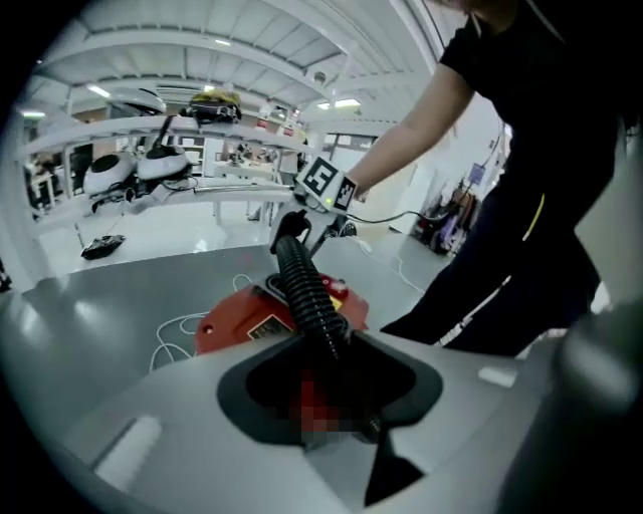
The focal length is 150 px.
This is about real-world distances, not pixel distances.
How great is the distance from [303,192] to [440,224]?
3.431 meters

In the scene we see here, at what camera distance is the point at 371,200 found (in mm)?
3835

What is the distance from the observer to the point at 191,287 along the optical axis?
57.0cm

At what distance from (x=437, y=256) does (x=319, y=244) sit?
2973 mm

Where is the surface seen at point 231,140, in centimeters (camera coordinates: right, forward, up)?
(-80.5, 97.1, 99.0)

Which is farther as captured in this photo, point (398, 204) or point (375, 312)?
point (398, 204)

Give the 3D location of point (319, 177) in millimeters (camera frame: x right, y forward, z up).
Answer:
(-10, 223, 125)

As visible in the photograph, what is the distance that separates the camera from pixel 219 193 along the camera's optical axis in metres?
0.714

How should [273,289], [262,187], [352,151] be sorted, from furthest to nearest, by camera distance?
[352,151], [262,187], [273,289]

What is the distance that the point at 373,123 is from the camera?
3.479 meters

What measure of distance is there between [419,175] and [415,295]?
3.159 metres

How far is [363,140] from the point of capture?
13.867ft

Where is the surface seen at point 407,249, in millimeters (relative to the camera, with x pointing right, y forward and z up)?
(1215, 2125, 105)

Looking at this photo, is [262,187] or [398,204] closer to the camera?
[262,187]

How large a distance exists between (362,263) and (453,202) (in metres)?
2.737

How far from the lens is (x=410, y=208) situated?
3.117 metres

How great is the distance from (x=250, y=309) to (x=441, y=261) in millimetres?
2915

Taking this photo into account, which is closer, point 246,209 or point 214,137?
point 214,137

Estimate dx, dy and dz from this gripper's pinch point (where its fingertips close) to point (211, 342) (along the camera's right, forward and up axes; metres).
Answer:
(-0.121, 0.006, -0.032)

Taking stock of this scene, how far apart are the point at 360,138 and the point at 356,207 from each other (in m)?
2.586

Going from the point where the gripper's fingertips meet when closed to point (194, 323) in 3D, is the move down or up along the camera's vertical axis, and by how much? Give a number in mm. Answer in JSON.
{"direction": "down", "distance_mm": 210}

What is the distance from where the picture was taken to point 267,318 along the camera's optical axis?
16.4 centimetres

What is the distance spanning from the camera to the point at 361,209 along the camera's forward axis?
4.096 metres

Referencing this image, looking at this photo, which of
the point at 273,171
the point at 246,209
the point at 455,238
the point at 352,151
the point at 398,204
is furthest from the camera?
the point at 352,151

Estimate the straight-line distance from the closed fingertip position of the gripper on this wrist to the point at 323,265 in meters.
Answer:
0.986

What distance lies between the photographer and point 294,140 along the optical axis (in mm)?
923

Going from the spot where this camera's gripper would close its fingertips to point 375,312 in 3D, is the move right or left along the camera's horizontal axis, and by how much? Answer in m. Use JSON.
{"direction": "right", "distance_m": 0.282}
